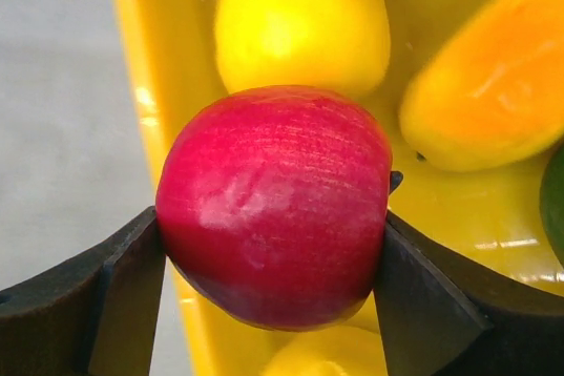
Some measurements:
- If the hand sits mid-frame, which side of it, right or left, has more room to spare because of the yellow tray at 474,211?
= left
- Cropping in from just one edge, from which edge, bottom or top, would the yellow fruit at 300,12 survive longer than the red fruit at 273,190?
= bottom
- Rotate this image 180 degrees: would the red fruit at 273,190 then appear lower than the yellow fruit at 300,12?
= no
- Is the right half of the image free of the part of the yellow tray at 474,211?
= no
